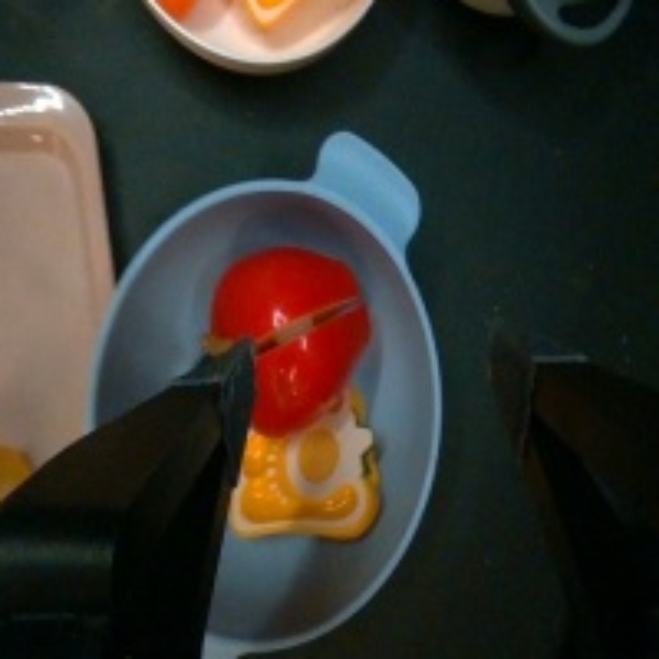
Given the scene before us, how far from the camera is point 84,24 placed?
0.217 meters

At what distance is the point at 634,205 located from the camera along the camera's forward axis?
253mm

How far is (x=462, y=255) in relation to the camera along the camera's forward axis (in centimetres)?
24.5

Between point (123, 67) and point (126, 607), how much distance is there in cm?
19.4

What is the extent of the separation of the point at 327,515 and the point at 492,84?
0.555ft

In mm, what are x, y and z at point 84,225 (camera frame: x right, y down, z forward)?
(-101, -32, 216)

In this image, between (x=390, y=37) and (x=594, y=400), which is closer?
(x=594, y=400)

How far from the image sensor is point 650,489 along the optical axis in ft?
0.259

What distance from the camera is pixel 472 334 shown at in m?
0.247

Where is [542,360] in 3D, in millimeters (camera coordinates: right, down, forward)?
(48, 5, 114)

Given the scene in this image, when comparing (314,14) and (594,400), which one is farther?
(314,14)

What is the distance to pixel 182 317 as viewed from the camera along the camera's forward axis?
22.5 centimetres

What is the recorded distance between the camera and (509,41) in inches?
9.50

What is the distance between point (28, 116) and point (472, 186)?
19.4 centimetres

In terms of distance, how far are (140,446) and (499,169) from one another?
0.203 meters

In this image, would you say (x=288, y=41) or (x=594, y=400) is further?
(x=288, y=41)

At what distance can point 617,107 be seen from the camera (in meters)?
0.250

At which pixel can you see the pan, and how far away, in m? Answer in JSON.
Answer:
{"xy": [370, 420], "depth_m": 0.233}
